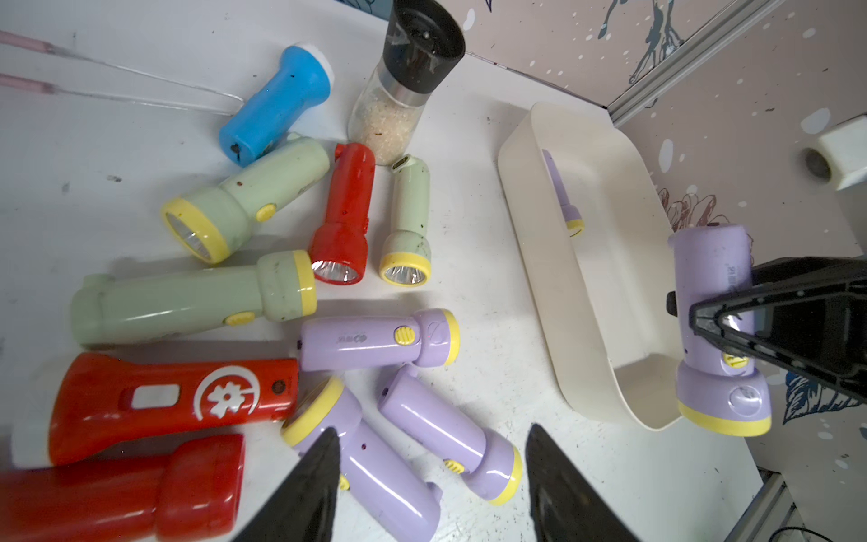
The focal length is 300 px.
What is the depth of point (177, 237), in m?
0.209
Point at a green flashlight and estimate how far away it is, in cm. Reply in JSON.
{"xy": [212, 217], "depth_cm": 19.1}
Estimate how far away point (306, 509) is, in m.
0.071
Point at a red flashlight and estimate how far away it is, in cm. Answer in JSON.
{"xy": [338, 243], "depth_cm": 22.8}
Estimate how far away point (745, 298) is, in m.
0.174
